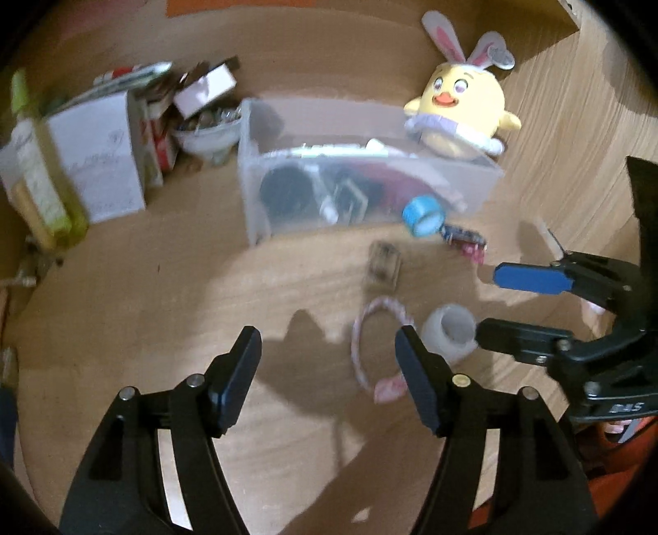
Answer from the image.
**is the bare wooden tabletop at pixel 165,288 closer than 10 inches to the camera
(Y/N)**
Y

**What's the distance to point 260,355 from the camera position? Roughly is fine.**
The camera is 4 inches from point 260,355.

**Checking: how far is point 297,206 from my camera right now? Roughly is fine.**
The depth is 7 inches.

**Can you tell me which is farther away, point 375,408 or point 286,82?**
It would be point 286,82.

